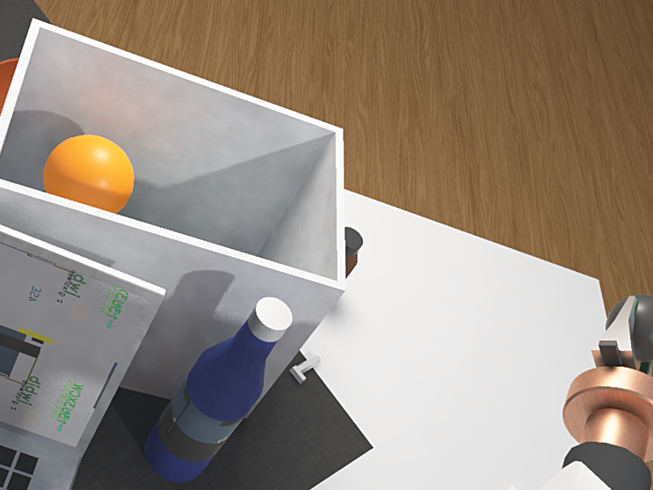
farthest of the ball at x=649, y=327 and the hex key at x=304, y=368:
The hex key
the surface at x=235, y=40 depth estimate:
2691 mm
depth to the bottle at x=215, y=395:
794 mm
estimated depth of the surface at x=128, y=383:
923 mm
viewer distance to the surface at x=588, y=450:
705 mm
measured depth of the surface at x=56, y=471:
836 mm
